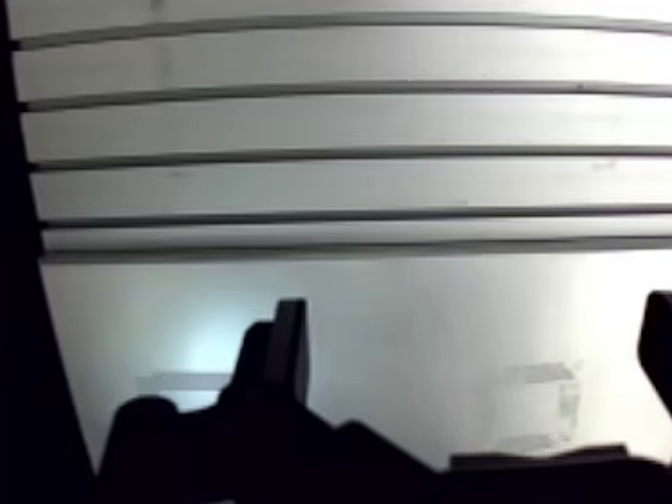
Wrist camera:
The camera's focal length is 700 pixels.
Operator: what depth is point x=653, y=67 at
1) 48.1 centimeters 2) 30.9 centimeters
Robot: 1) 48.1 centimeters
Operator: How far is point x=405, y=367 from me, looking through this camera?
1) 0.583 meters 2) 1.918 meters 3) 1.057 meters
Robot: 1) 0.583 meters
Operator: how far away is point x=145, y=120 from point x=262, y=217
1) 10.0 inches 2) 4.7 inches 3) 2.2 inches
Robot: 2) 4.7 inches
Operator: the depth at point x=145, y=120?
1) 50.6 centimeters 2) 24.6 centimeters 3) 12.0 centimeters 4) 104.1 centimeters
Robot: 1) 50.6 centimeters
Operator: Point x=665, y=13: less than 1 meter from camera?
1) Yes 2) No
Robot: 1) Yes
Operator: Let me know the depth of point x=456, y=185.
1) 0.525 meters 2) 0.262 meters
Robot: 1) 0.525 meters
